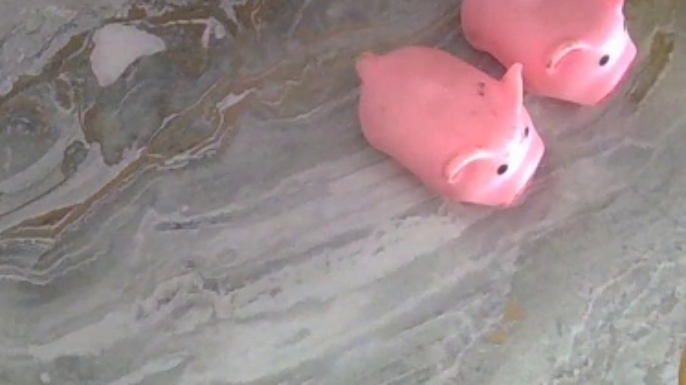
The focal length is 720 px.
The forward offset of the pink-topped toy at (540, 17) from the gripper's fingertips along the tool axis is 3.9 in.
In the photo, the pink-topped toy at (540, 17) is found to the right of the gripper.
